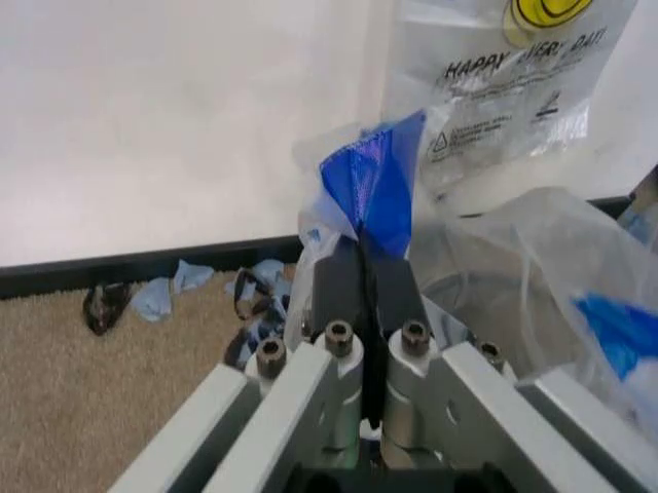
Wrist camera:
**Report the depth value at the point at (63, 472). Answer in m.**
about 0.405 m

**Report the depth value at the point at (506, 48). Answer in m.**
about 0.327 m

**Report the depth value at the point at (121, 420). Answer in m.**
about 0.437 m

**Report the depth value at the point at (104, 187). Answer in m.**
about 0.404 m

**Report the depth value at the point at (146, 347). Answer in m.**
about 0.481 m

